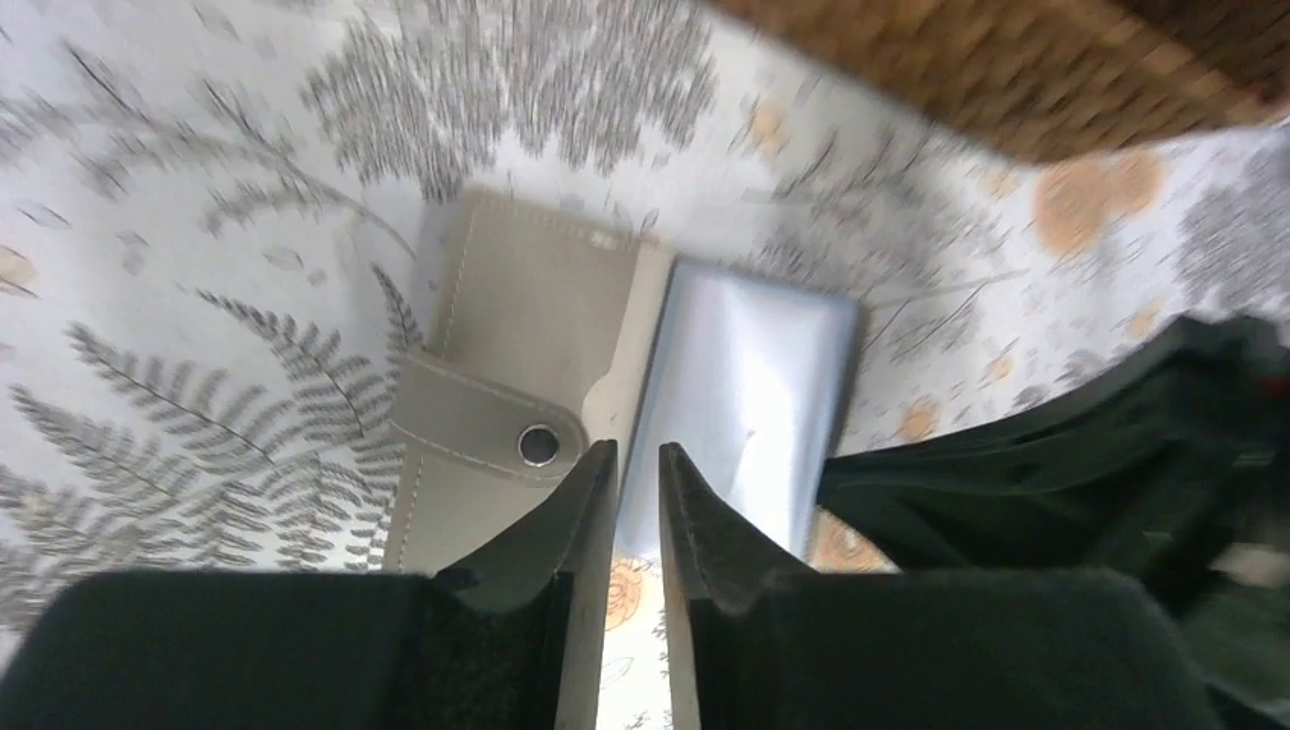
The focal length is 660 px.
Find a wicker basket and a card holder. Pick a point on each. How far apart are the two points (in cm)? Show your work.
Wicker basket: pixel (1059, 76), depth ≈ 19.0 cm
Card holder: pixel (522, 384), depth ≈ 20.2 cm
Offset across the image ≈ 18.3 cm
Depth offset = 20.2 - 19.0 = 1.2 cm
Distance = sqrt(offset across the image^2 + depth offset^2) = sqrt(18.3^2 + 1.2^2) = 18.3 cm
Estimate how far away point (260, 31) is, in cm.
16.5
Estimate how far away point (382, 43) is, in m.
0.175
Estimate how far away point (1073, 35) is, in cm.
17.0
